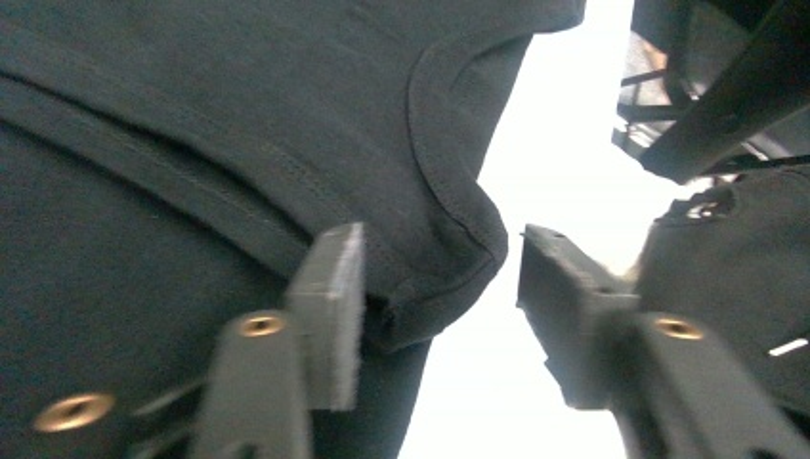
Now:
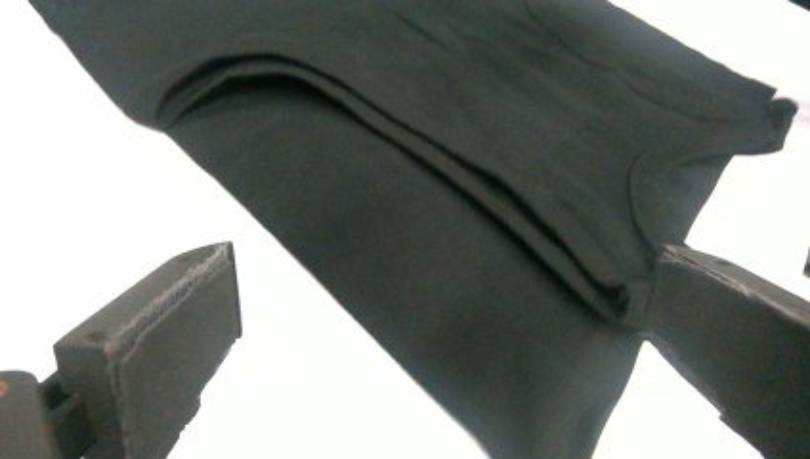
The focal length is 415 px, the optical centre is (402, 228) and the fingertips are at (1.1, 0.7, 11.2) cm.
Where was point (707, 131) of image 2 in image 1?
[503, 5]
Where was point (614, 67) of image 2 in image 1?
out of view
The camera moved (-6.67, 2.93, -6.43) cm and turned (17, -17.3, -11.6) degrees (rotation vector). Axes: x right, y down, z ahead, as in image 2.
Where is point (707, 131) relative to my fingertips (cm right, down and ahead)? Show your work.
In image 1: (503, 5)
Lens distortion: small
With the camera's turn undone = (503, 5) rotated by (-17, 17.3, 11.6) degrees = (666, 164)
Parallax in x = 666 - 707 = -41 px
Pixels from centre = 666 - 402 = 264 px
Depth = (focal length × move right - pixels from centre × move ahead) / parallax = (415 × (-6.67) - 264 × (-6.43)) / (-41) = (-2768.05 - (-1697.52)) / (-41) = -1070.53 / (-41) = 26.1 cm
Right of the camera ≈ 19.4 cm
Down from the camera ≈ -6.2 cm
Offset = (right, down, depth) - fingertips = (19.4, -6.2, 26.1) - (1.1, 0.7, 11.2) = (18.3, -6.9, 14.9) cm
Would the fingertips close on that exact spot? no
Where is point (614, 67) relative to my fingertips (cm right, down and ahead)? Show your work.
In image 1: out of view, so can't triangulate
Estimated depth ≈ 28.9 cm
Right of the camera ≈ 14.9 cm
Down from the camera ≈ -11.3 cm
Offset = (right, down, depth) - fingertips = (14.9, -11.3, 28.9) - (1.1, 0.7, 11.2) = (13.8, -12.0, 17.7) cm
Would the fingertips close on that exact spot? no
